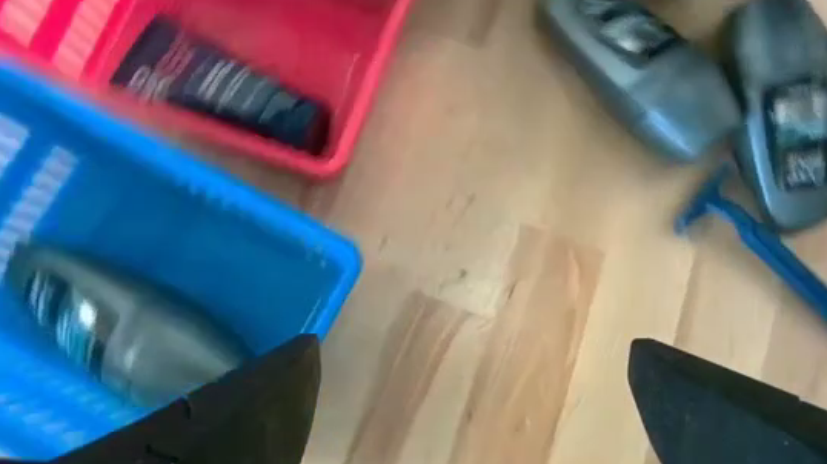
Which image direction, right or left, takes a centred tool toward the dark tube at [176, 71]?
Left.
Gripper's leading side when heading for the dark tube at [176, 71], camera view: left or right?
Left.
